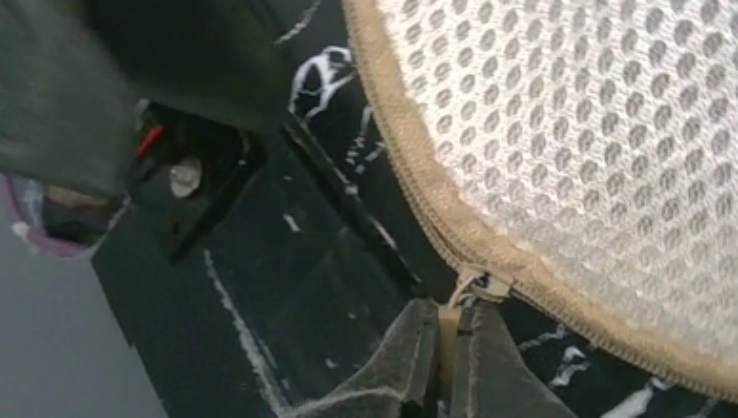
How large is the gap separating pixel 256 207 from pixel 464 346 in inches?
10.33

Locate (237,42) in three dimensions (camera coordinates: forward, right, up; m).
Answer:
(0.179, -0.027, 0.035)

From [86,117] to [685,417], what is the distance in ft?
0.596

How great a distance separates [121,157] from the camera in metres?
0.113

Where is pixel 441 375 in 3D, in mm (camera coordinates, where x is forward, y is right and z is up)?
(118, 11, -24)

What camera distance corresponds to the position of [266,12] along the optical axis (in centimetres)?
39.8

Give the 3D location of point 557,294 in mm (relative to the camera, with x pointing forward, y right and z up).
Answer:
(138, 32, -15)

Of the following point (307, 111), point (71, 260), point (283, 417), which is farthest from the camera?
point (71, 260)

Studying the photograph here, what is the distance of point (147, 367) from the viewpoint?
0.388 metres

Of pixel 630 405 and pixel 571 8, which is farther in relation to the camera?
pixel 630 405

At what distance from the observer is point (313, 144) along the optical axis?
35.4 centimetres

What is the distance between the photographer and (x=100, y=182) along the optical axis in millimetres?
113

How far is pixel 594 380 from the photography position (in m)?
0.244

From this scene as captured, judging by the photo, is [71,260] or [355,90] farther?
[71,260]

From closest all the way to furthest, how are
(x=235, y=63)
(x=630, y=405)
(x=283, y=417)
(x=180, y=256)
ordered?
(x=235, y=63)
(x=630, y=405)
(x=283, y=417)
(x=180, y=256)

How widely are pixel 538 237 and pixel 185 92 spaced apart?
84 mm

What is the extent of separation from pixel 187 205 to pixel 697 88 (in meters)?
0.299

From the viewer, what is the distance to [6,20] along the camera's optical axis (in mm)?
108

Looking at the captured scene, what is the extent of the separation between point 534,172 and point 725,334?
1.67 inches

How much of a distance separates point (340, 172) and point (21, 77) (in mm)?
233

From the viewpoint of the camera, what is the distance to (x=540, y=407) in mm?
91

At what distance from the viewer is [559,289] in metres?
0.138

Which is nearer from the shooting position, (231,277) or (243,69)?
(243,69)
